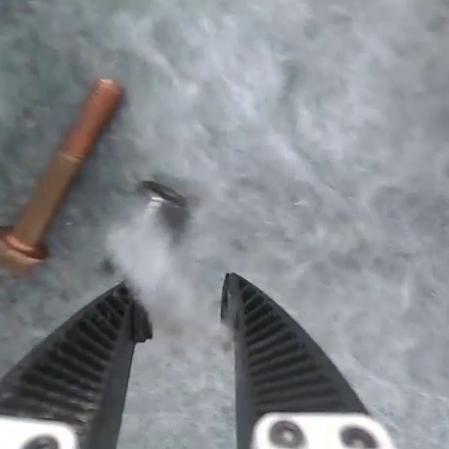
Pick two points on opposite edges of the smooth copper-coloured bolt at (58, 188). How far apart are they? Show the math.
True span ≈ 7.4 cm
Opposite edges: (4, 268), (123, 93)
Span in pixels = √((123 - 4)² + (268 - 93)²) = 212 px
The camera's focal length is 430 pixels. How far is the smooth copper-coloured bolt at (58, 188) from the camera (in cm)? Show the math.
Distance from the camera = focal length · true span / span in pixels = 430 · 7.4 / 212 = 15.0 cm
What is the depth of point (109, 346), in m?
0.101
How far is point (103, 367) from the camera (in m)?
0.094
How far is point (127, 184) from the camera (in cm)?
15.9
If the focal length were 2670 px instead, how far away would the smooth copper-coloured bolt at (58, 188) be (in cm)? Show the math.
Distance from the camera = focal length · true span / span in pixels = 2670 · 7.4 / 212 = 93.2 cm
